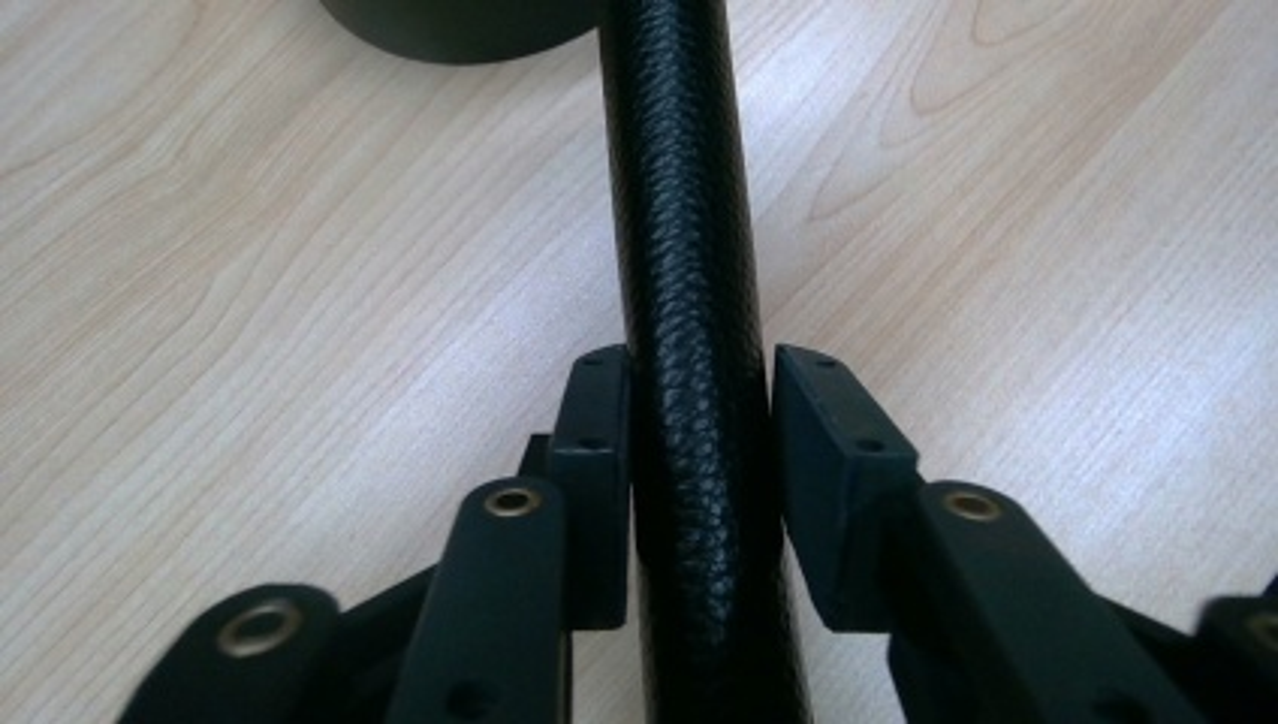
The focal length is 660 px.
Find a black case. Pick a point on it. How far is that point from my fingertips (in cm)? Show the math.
Where the fingertips would meet: pixel (695, 405), depth ≈ 11.4 cm
Black case: pixel (685, 303), depth ≈ 9.7 cm
Forward = object depth - fingertip depth = 9.7 - 11.4 = -1.7 cm
Right of the fingertips ≈ -0.3 cm
Down from the fingertips ≈ -1.6 cm
Total distance = √(forward² + right² + down²) = √((-1.7)² + (-0.3)² + (-1.6)²) = 2.4 cm
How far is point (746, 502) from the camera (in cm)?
9.2
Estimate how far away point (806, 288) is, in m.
0.186
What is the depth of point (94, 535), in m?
0.193
